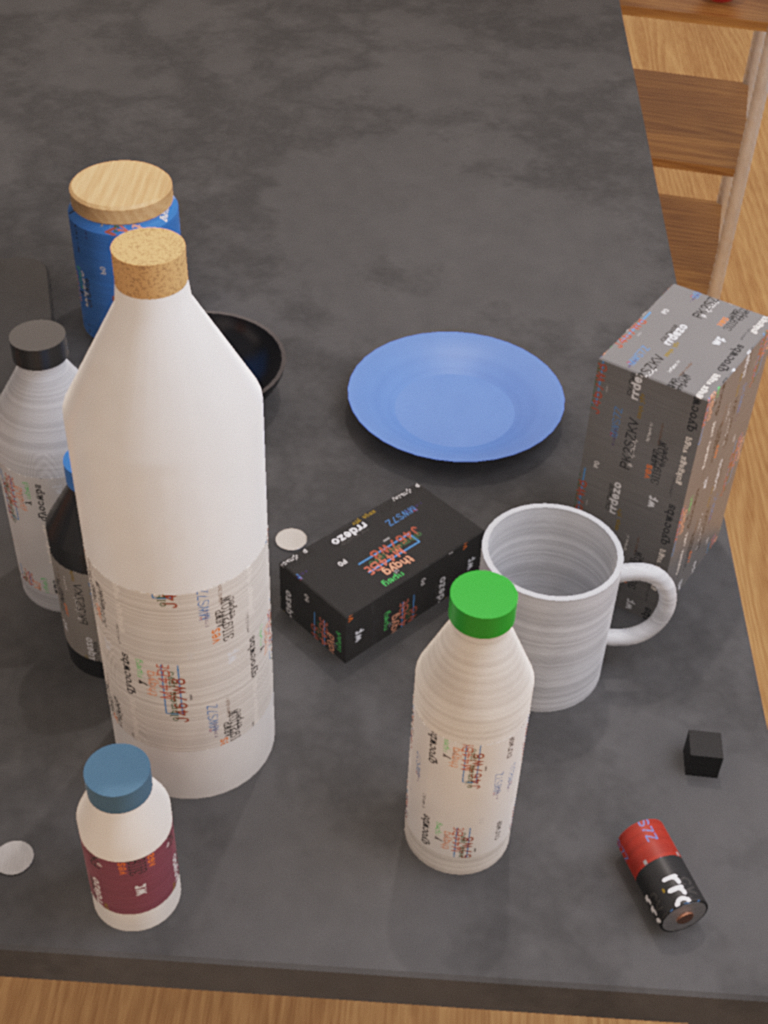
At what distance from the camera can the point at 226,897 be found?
2.193 feet

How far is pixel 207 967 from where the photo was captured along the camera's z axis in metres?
0.646

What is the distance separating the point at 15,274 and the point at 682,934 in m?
0.732

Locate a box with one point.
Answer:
[670, 433]

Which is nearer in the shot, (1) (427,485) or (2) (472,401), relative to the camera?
(1) (427,485)

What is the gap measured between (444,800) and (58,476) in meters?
0.282

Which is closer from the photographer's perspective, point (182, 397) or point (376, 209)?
point (182, 397)

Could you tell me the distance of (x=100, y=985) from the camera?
1307mm

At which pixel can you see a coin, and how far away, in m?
[15, 858], 0.679 m

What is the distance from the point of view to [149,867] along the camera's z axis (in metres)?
0.623

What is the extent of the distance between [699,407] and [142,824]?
14.11 inches

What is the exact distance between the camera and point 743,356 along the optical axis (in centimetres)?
73.7

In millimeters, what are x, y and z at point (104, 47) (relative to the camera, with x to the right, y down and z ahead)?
(-304, -505, 1443)

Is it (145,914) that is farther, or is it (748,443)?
(748,443)

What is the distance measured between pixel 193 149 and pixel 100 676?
66.8 cm

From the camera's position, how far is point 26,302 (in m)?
1.048

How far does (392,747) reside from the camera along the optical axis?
0.742 meters

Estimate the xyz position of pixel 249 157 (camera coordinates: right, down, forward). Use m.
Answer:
(-0.128, -0.337, 1.263)

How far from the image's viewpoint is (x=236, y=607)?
63.3 cm
